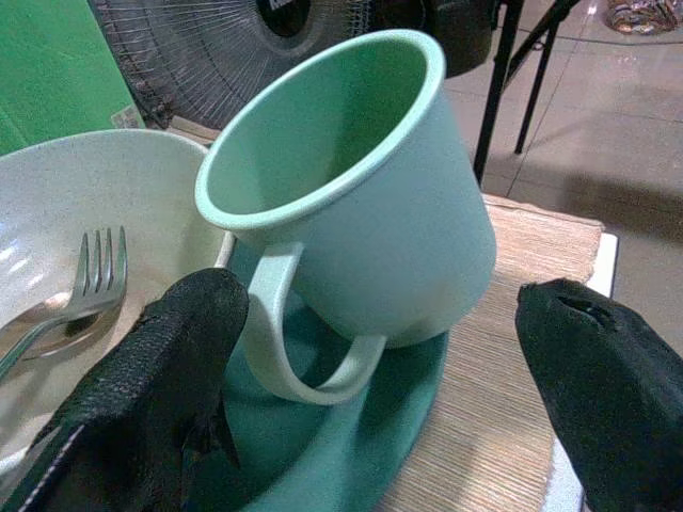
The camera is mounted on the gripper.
Camera distance of pixel (x=463, y=190) (cm)? Tell me briefly. It's 12.4 cm away.
Depth-wise, how much farther is pixel (x=319, y=124) than pixel (x=409, y=415) (cm)? Tell me briefly. Pixel (x=319, y=124) is farther by 2.5 cm.
What is the distance between pixel (x=29, y=356) and the fork at (x=90, y=282), measured point to point (cm)? Tell me briefly. The distance is about 3.9 cm.
Tell me how far into the scene the fork at (x=90, y=282) sits, measured from the camera. Report lengths in cm. Tell me briefly. Approximately 19.8 cm.
